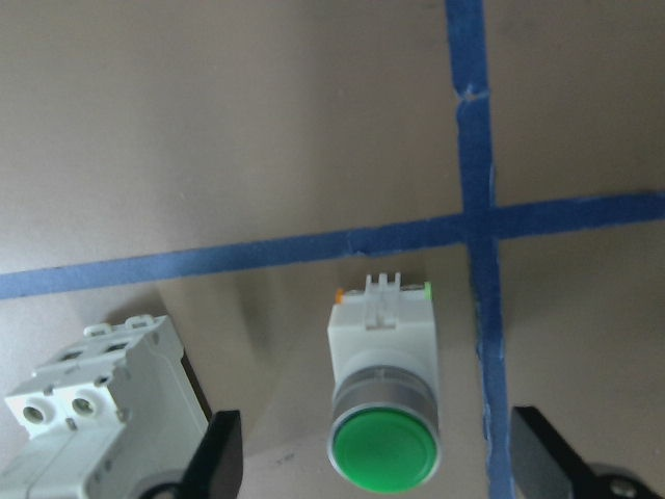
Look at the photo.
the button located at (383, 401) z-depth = 0.112 m
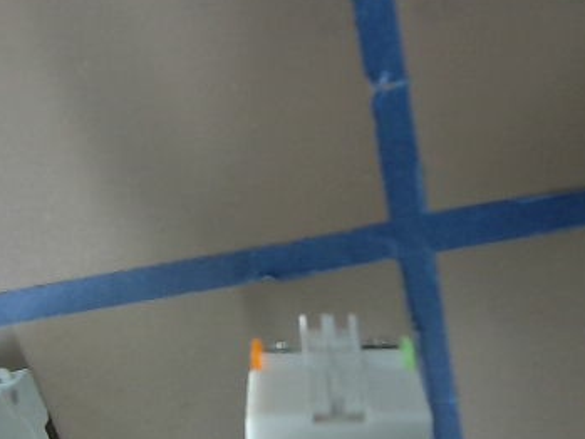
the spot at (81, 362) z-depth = 0.221 m
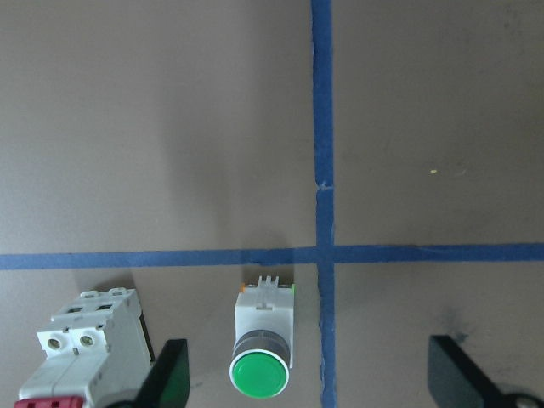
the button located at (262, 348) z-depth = 0.175 m
